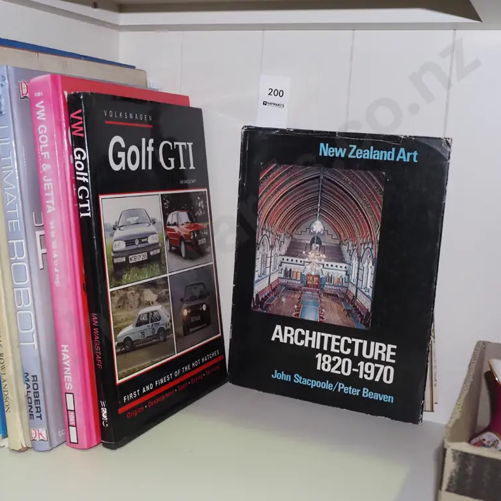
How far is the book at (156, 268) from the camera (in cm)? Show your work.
Opposite edges: (102, 93), (138, 436)
Real size ≈ 29.3 cm
Apparent size = √((138 - 102)² + (436 - 93)²) = 345 px
Focal length ≈ 730 px
Depth = focal length × real size / apparent size = 730 × 29.3 / 345 = 62.0 cm
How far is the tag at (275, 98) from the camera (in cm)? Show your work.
Opposite edges: (275, 75), (271, 127)
Real size ≈ 4.9 cm
Apparent size = √((275 - 271)² + (127 - 75)²) = 52 px
Depth = focal length × real size / apparent size = 730 × 4.9 / 52 = 68.8 cm
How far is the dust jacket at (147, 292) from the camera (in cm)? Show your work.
Opposite edges: (110, 93), (142, 432)
Real size ≈ 28.9 cm
Apparent size = √((142 - 110)² + (432 - 93)²) = 341 px
Depth = focal length × real size / apparent size = 730 × 28.9 / 341 = 61.9 cm
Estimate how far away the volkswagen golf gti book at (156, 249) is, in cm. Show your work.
Opposite edges: (96, 93), (128, 442)
Real size ≈ 29.8 cm
Apparent size = √((128 - 96)² + (442 - 93)²) = 350 px
Depth = focal length × real size / apparent size = 730 × 29.8 / 350 = 62.2 cm
